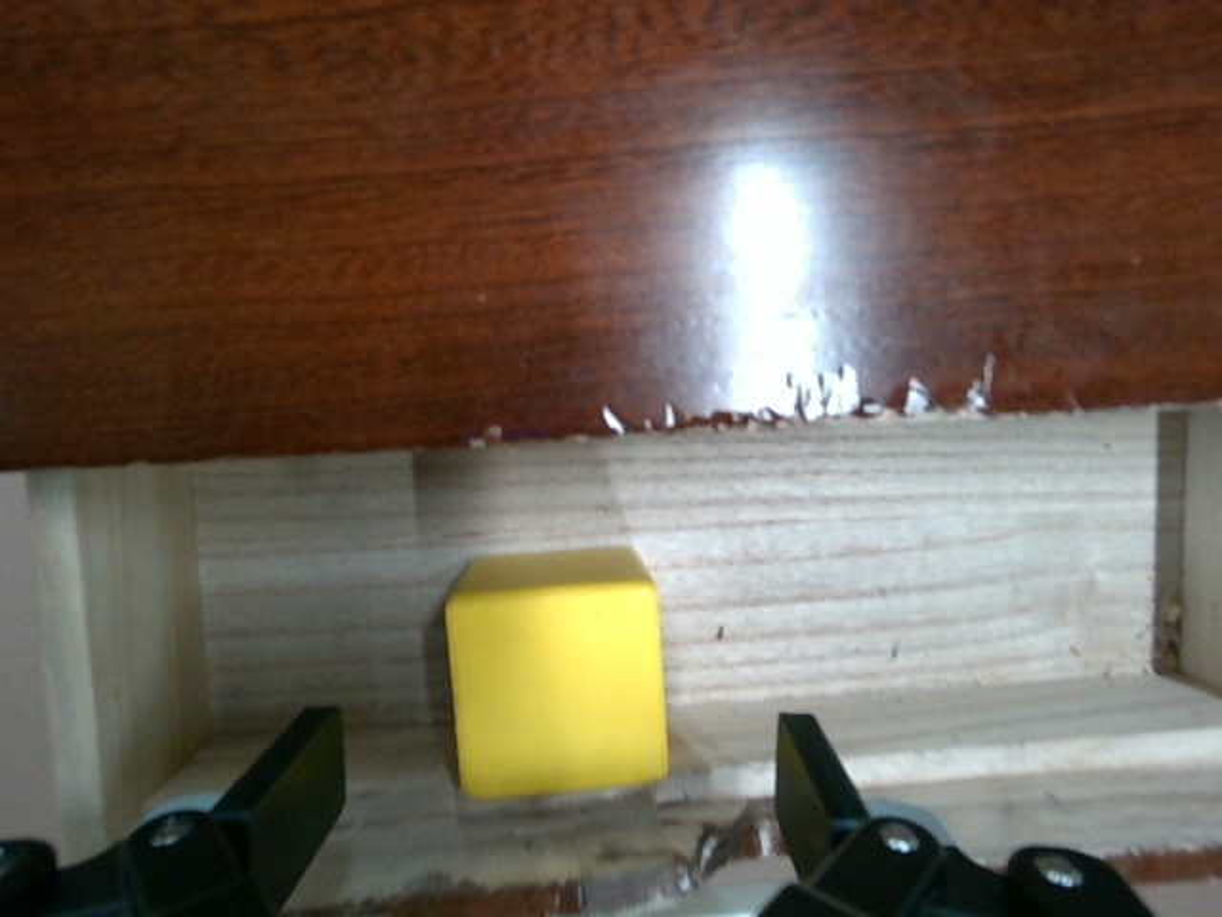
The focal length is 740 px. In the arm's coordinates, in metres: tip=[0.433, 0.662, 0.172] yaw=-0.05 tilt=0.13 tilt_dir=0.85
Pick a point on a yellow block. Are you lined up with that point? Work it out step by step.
Yellow block: pixel (554, 635)
Where the gripper would land: (566, 715)
Error right in the image ≈ -0.002 m
Error up in the image ≈ 0.019 m
Image right, in the arm's axes = (cos(yaw), sin(yaw)) = (cos(-0.05), sin(-0.05)) = (0.999, -0.050)
Image up, in the arm's axes = (-sin(yaw), cos(yaw)) = (0.050, 0.999)
Move = error right * image right + error up * image up = -0.002 * (0.999, -0.050) + 0.019 * (0.050, 0.999) = (-0.001, 0.019) m
Goal = tip + move = (0.433, 0.662) + (-0.001, 0.019) = (0.432, 0.681) m
Distance to move = sqrt((-0.001)^2 + 0.019^2) = 0.019 m
Lined up (within 0.02 m)? 0.019 < 0.02, so yes
